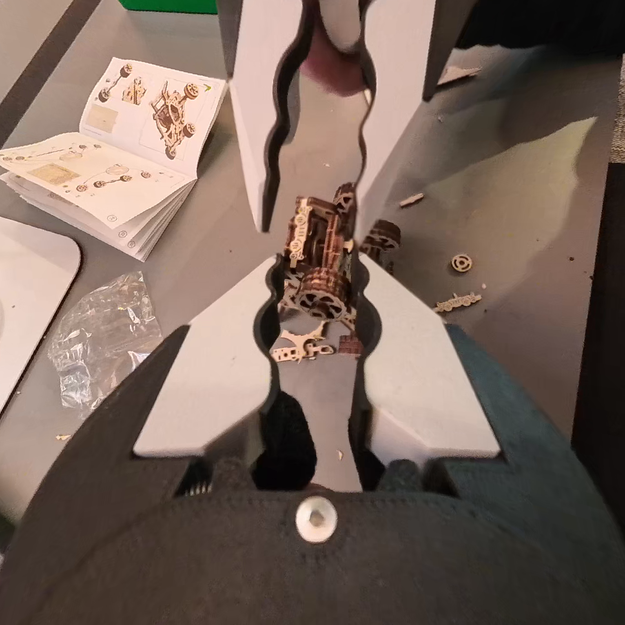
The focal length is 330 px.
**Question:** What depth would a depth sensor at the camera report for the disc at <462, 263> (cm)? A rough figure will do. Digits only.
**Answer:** 23

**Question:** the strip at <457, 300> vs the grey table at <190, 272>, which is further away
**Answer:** grey table

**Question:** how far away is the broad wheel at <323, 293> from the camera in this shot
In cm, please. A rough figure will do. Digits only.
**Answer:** 12

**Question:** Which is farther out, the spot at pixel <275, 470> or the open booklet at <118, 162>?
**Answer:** open booklet at <118, 162>

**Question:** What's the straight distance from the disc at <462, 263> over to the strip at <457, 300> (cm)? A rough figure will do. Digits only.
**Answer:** 3

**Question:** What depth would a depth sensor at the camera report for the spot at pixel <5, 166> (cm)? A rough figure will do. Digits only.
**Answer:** 28

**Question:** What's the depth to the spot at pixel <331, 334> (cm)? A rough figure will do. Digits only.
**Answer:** 24

